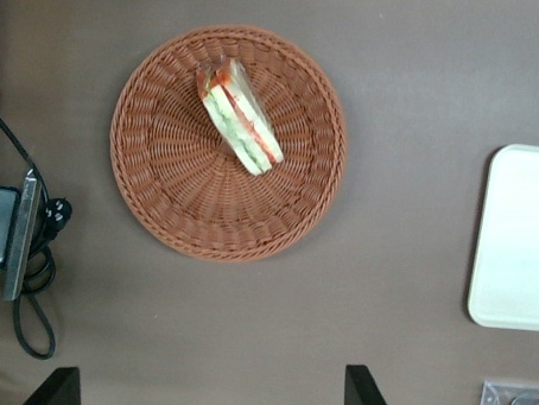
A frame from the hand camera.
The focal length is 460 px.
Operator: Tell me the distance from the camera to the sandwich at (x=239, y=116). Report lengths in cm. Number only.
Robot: 52.4
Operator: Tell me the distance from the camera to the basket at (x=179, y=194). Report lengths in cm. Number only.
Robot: 61.3
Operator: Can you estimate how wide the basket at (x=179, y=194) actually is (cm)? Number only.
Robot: 29.6
